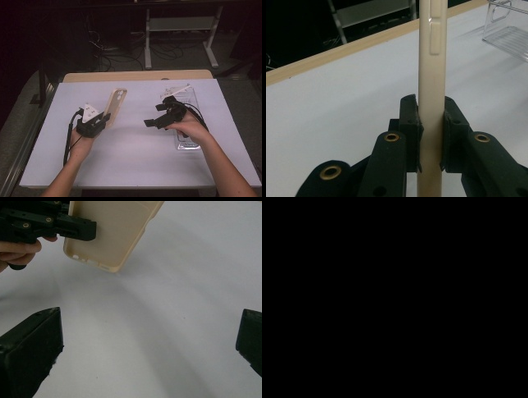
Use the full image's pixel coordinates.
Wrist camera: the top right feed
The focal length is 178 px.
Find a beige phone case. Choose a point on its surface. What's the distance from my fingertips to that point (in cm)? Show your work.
Where the fingertips would meet: at (425, 110), depth ≈ 11.4 cm
Beige phone case: at (432, 62), depth ≈ 8.3 cm
Ahead = object depth - fingertip depth = 8.3 - 11.4 = -3.1 cm
Right of the fingertips ≈ 0.1 cm
Down from the fingertips ≈ -2.4 cm
Distance = √(ahead² + right² + down²) = √((-3.1)² + 0.1² + (-2.4)²) = 3.9 cm
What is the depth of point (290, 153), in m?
0.217
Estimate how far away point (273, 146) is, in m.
0.226
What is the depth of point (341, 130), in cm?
23.4
